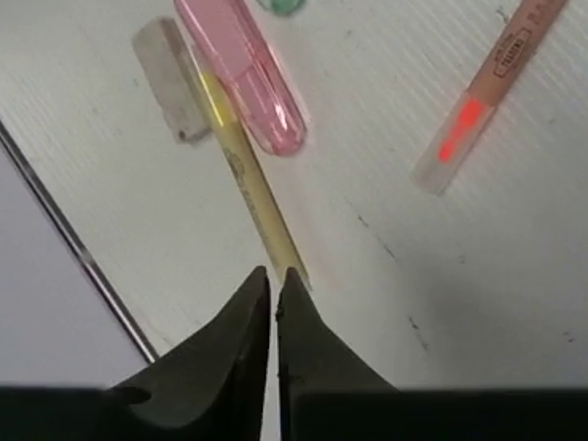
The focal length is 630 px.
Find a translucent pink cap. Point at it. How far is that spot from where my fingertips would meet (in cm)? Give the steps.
Where the fingertips would meet: at (274, 281), depth: about 14.9 cm
Translucent pink cap: at (214, 11), depth: about 25.9 cm
Forward = object depth - fingertip depth = 25.9 - 14.9 = 11.0 cm
Right of the fingertips: about -3.0 cm
Down from the fingertips: about -10.0 cm
Total distance = sqrt(forward^2 + right^2 + down^2) = sqrt(11.0^2 + (-3.0)^2 + (-10.0)^2) = 15.2 cm
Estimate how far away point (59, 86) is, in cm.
33.5
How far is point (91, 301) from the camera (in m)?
0.362
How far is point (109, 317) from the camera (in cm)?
35.7
